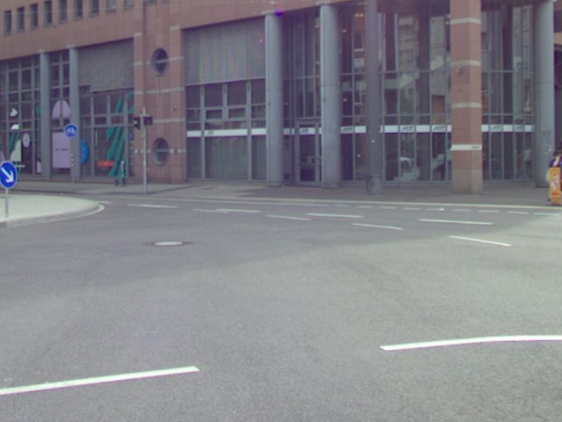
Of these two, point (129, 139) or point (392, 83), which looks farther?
point (129, 139)

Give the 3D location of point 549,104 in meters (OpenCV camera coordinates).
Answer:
(9.74, -3.86, 32.54)

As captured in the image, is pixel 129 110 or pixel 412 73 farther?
pixel 129 110

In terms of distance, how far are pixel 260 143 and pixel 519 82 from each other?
33.7ft

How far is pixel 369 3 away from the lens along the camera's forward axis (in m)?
28.4

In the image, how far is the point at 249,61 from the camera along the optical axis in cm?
3463

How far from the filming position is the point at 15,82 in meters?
49.4

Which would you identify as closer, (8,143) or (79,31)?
(79,31)

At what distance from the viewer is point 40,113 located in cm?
4529

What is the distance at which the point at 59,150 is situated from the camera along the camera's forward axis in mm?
44247

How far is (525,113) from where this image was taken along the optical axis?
33.8 metres

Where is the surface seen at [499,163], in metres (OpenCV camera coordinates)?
(9.08, -2.03, 37.33)

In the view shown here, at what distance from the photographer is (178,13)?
37095 millimetres

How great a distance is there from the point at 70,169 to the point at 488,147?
21104mm

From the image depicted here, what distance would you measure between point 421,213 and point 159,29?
19638 millimetres

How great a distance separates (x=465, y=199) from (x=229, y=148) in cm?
1182

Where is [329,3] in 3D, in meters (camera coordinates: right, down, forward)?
(1.79, -7.50, 31.61)

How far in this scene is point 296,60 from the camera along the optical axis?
114ft

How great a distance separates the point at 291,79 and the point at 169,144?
6747 mm

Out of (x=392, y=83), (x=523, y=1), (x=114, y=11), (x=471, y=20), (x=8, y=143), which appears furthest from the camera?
(x=8, y=143)

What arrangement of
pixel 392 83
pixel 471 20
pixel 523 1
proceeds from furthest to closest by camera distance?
pixel 392 83 → pixel 523 1 → pixel 471 20

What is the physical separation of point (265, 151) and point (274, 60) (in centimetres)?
362

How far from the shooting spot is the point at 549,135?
3262 centimetres
